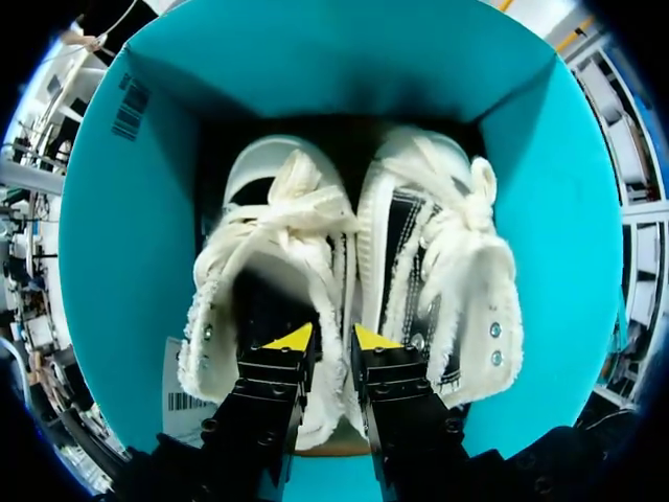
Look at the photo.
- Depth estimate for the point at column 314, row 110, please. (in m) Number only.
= 0.171
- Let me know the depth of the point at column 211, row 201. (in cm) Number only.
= 17.1
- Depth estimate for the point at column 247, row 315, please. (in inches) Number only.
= 4.8
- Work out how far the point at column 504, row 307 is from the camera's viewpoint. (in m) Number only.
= 0.097
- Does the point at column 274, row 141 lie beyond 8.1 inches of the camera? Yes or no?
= No
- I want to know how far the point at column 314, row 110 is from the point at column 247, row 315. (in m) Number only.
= 0.174
